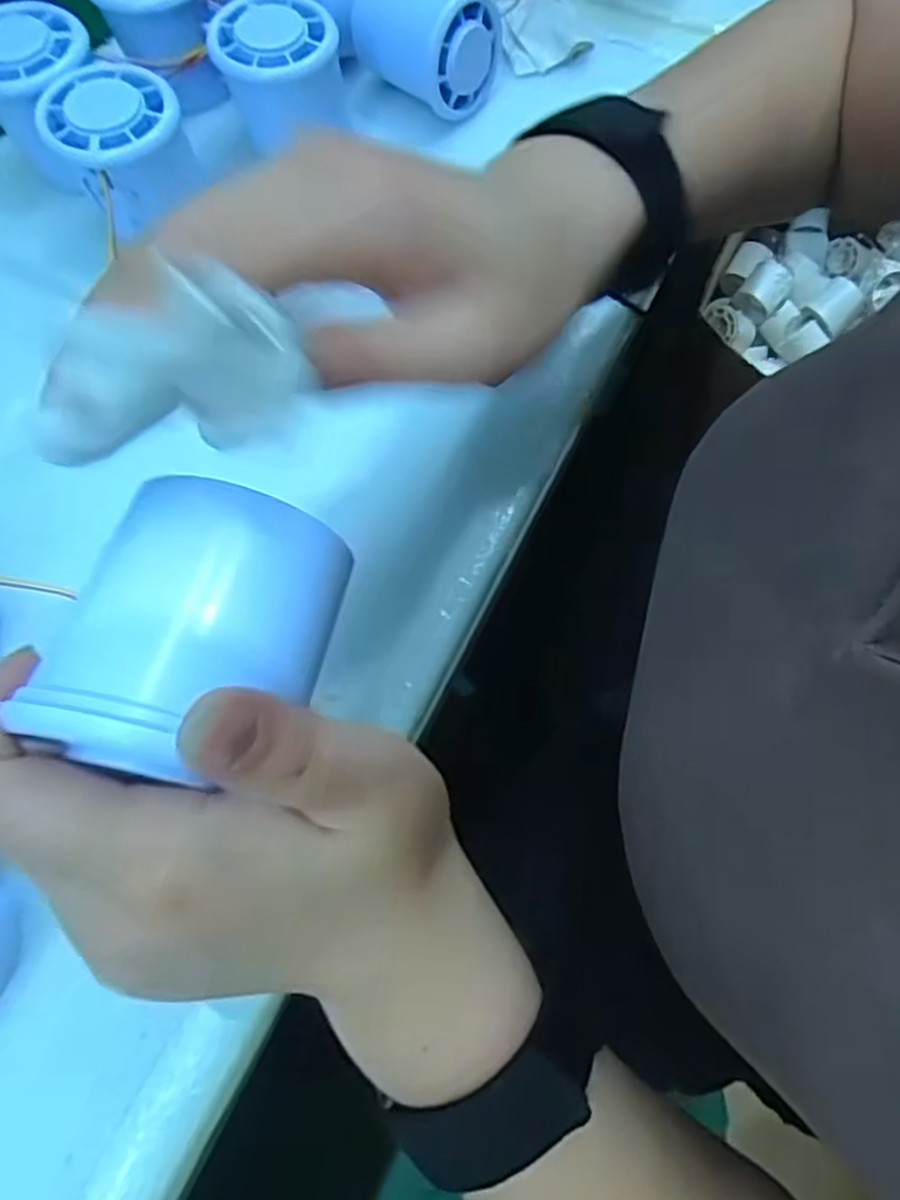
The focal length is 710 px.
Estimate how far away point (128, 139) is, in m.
0.293
